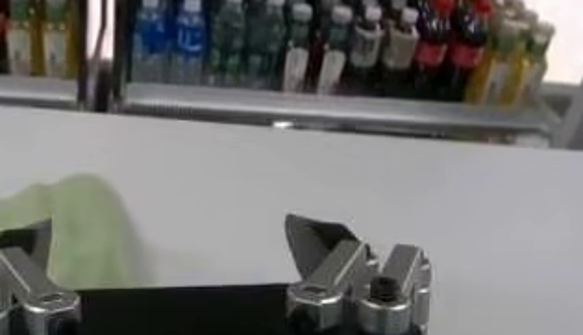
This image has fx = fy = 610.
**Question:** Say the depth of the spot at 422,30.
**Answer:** 1191 millimetres

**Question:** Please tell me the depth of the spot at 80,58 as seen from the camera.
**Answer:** 1019 millimetres

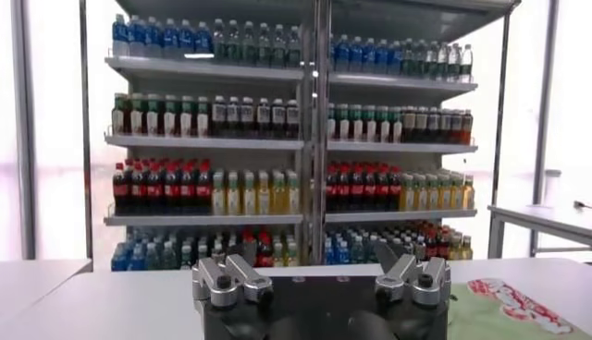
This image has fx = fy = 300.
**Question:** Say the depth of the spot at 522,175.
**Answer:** 2247 millimetres

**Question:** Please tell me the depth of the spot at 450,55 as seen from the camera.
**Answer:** 1613 millimetres

